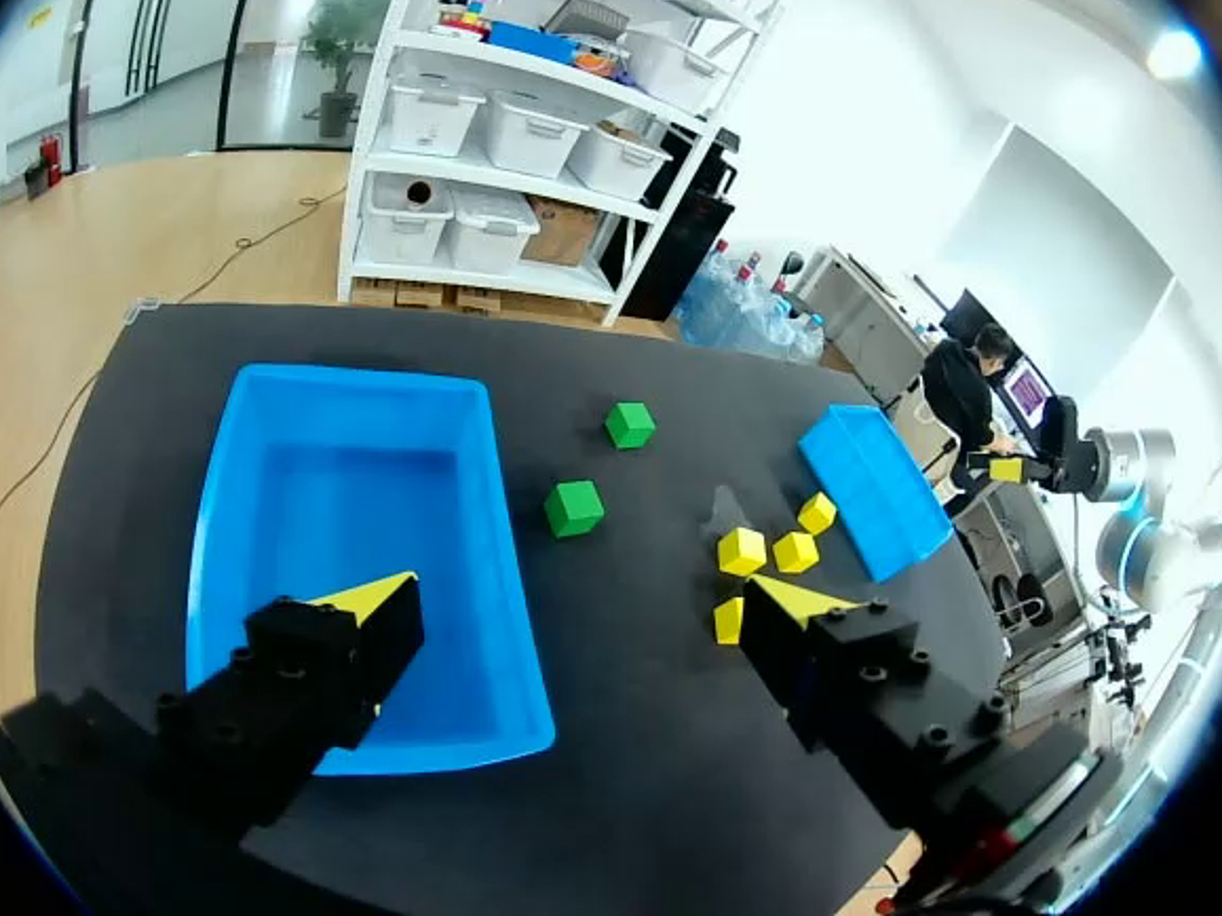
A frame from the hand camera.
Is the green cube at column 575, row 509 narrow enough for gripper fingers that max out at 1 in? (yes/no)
no
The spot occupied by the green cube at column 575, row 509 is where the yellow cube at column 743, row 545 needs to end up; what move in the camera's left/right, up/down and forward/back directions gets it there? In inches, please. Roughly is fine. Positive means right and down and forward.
[-6, -2, -1]
